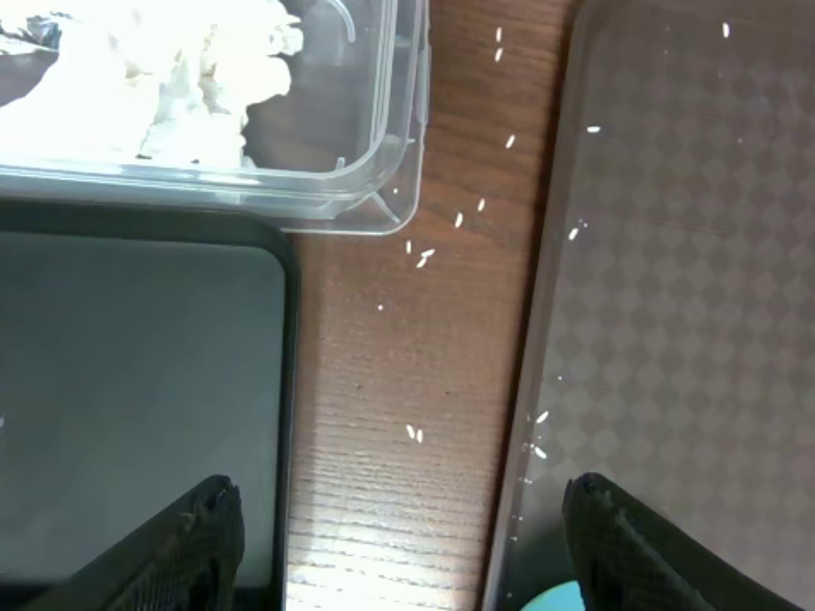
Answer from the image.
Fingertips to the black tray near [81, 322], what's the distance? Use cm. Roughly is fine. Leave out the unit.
20
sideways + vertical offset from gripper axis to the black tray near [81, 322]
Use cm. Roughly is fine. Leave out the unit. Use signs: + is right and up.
(-14, -4)
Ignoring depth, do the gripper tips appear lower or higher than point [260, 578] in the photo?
higher
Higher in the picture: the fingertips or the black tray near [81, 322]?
the black tray near [81, 322]
